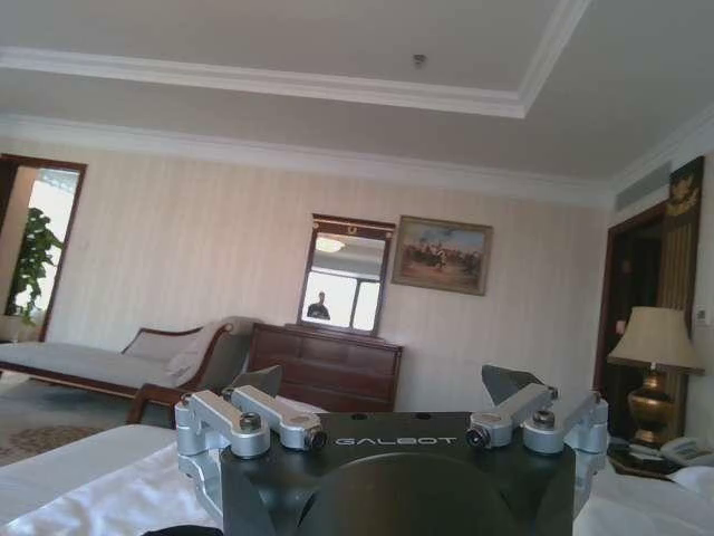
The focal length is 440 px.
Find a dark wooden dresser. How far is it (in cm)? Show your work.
Pixel: (336, 371)
Edges: (250, 358), (396, 381)
Size in pixels = √((396 - 250)² + (381 - 358)²) = 148 px
Physical size ≈ 109.7 cm
Distance from the camera = focal length · physical size / size in pixels = 440 · 109.7 / 148 = 326.1 cm
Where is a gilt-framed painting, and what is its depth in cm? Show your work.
Pixel: (442, 256)
Edges: (397, 249), (487, 261)
Size in pixels = √((487 - 397)² + (261 - 249)²) = 91 px
Physical size ≈ 76.7 cm
Distance from the camera = focal length · physical size / size in pixels = 440 · 76.7 / 91 = 370.9 cm
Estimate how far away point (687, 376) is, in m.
2.372
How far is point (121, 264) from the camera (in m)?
3.950
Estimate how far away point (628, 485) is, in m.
1.533
